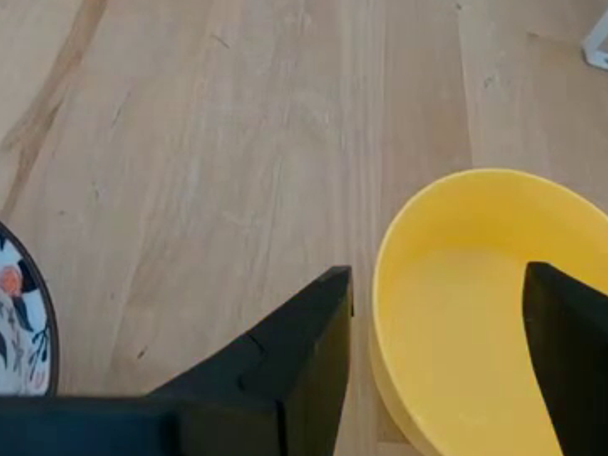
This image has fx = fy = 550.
left or right to line up w/ the yellow bowl @ (491, 220)?

Right

Is the gripper going to be short of the yellow bowl @ (491, 220) even after moving 3 inches in the direction it points?

Yes

